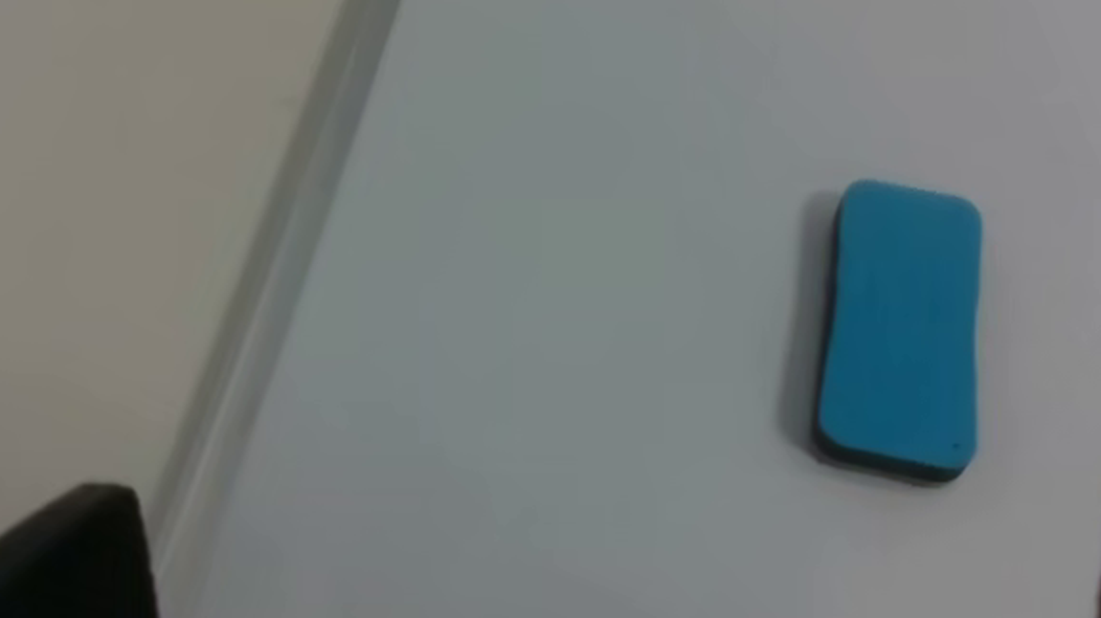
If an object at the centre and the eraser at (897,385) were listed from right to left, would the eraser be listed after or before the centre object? before
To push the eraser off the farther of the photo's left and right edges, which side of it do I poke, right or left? right
